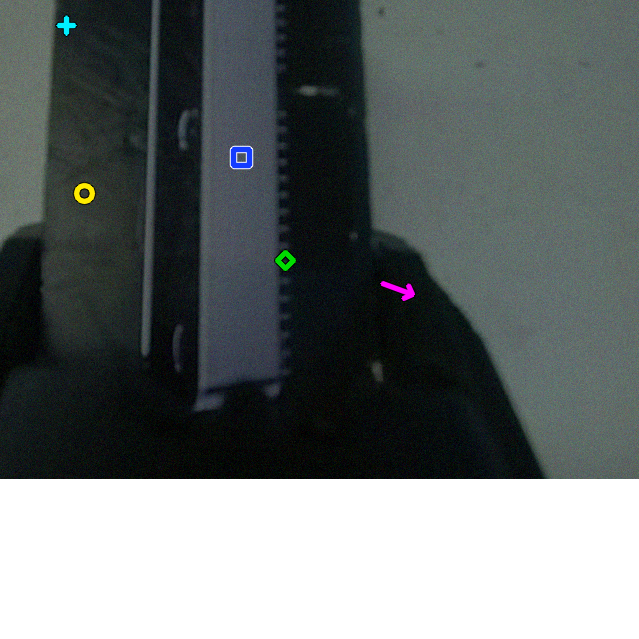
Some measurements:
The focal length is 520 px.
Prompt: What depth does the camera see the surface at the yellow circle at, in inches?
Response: 3.3 inches

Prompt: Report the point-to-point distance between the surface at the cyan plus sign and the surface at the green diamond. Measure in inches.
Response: 2.3 inches

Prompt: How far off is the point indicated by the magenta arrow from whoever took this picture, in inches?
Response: 3.7 inches

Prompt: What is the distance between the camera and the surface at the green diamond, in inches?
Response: 3.6 inches

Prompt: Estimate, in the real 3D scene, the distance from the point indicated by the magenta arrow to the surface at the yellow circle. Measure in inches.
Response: 2.3 inches

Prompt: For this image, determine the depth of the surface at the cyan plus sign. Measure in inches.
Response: 3.6 inches

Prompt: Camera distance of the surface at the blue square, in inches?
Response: 3.7 inches

